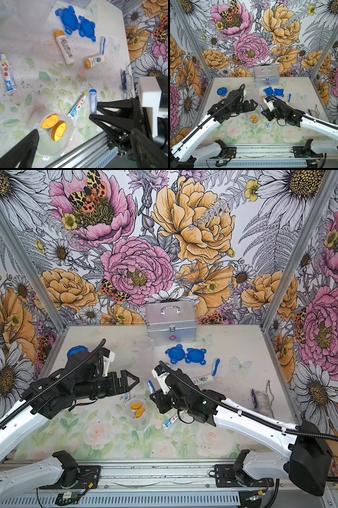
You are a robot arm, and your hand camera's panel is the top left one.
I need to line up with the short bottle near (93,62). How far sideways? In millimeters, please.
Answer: 35 mm right
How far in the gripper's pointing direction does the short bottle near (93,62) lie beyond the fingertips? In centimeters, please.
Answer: approximately 36.4 cm
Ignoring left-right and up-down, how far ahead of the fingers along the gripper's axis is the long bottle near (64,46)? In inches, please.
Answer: approximately 12.1 in
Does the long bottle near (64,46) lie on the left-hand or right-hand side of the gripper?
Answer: left
